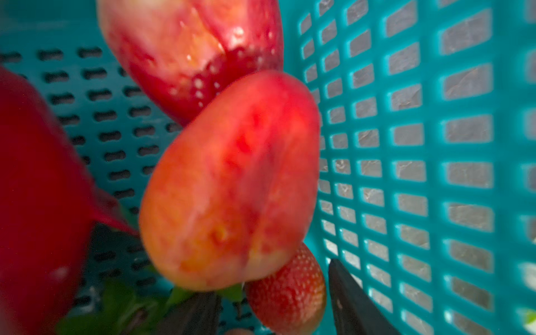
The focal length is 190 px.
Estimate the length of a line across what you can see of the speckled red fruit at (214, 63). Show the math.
True size ≈ 5.3 cm
Edge pixels: (120, 63), (283, 63)
Size in the image = 283 - 120 = 163 px
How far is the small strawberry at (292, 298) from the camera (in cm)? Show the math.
True size ≈ 3.2 cm
Edge pixels: (260, 321), (324, 276)
Size in the image = √((324 - 260)² + (321 - 276)²) = 78 px
Depth = focal length × true size / size in the image = 190 × 3.2 / 78 = 7.8 cm
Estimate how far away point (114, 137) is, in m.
0.093
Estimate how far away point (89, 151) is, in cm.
9.0
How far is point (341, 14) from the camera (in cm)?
7.0
